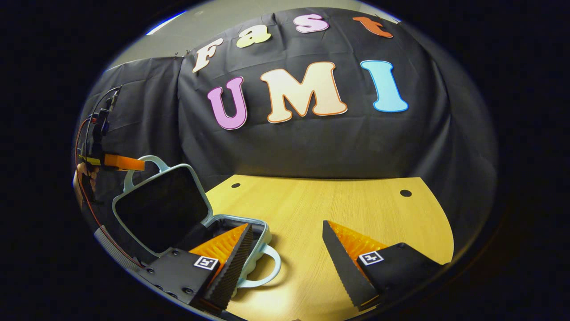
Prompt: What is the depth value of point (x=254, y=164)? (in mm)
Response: 796mm

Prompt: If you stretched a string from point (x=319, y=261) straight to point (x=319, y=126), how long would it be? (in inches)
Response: 22.8in

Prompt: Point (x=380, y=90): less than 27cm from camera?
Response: No

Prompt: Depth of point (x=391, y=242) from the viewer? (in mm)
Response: 266mm

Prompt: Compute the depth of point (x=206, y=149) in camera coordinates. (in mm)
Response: 872mm

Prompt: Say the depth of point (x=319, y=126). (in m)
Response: 0.603m

